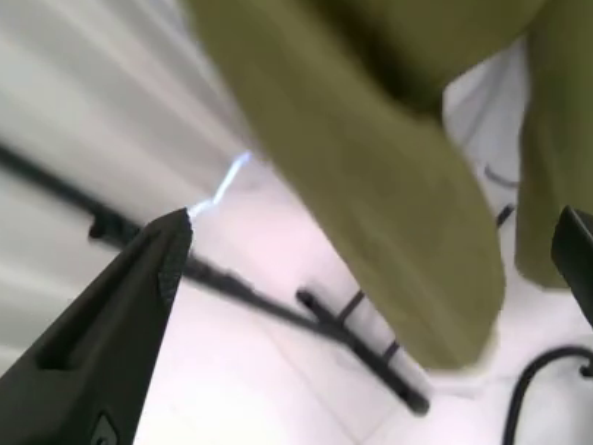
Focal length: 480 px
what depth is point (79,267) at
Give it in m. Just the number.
1.33
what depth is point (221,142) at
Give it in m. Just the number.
1.36
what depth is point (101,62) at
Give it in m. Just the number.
1.05
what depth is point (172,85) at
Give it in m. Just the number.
1.15
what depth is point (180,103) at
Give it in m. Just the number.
1.20
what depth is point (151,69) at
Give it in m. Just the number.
1.11
